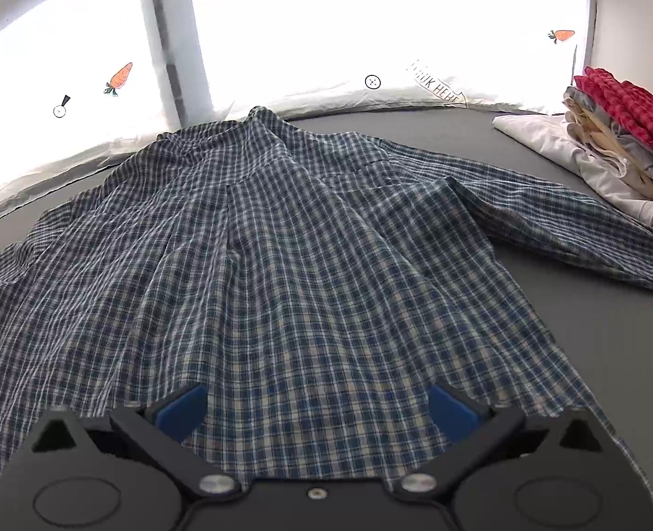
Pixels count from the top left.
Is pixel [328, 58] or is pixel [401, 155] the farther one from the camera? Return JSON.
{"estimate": "pixel [328, 58]"}
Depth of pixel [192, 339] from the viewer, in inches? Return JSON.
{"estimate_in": 8.3}
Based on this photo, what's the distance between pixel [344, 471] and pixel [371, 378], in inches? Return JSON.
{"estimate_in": 2.4}
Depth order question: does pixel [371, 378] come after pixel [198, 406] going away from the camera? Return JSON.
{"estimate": true}
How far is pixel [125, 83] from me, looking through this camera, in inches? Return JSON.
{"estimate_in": 17.7}
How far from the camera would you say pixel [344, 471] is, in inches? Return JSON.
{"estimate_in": 6.2}
